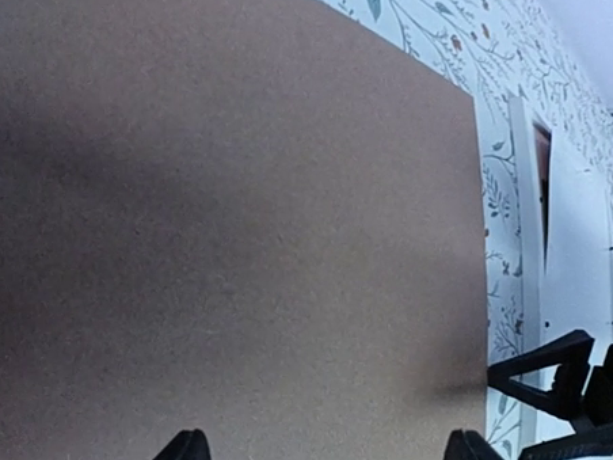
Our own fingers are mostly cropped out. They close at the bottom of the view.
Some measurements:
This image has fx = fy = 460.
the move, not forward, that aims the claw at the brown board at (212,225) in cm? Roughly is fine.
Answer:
left by 4 centimeters, then up by 1 centimeter
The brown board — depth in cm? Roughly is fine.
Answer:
17 centimeters
